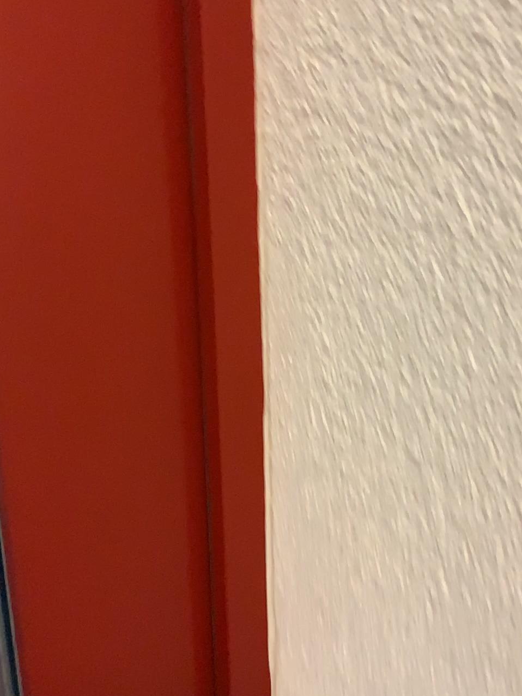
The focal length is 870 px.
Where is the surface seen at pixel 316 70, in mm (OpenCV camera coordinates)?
(25, -127, 397)

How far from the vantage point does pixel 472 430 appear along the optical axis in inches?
13.8

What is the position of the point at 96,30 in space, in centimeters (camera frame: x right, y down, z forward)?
(-8, -15, 42)

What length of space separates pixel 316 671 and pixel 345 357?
0.19 metres

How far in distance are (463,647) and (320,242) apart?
0.20 m

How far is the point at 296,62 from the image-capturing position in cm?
41

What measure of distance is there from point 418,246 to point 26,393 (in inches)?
8.2

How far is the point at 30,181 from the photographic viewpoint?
42 centimetres

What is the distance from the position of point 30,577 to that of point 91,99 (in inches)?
9.8

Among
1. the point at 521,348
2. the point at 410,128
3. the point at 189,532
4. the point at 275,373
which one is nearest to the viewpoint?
the point at 521,348

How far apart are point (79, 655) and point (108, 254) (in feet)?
0.76

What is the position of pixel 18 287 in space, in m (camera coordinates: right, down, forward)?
(-0.12, -0.03, 0.42)

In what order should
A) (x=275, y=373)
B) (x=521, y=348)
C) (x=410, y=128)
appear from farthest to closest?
(x=275, y=373), (x=410, y=128), (x=521, y=348)

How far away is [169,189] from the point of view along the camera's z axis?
0.45m

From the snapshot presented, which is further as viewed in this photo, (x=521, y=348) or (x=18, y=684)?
(x=18, y=684)

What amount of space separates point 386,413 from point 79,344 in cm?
16

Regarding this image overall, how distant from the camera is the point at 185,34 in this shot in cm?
42

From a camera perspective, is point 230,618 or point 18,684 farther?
point 230,618

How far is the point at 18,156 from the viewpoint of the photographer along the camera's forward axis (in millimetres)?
408

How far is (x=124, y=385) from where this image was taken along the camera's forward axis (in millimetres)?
465

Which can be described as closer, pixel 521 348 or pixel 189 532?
pixel 521 348

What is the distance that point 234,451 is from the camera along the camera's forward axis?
50 centimetres

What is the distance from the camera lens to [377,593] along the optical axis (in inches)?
17.0
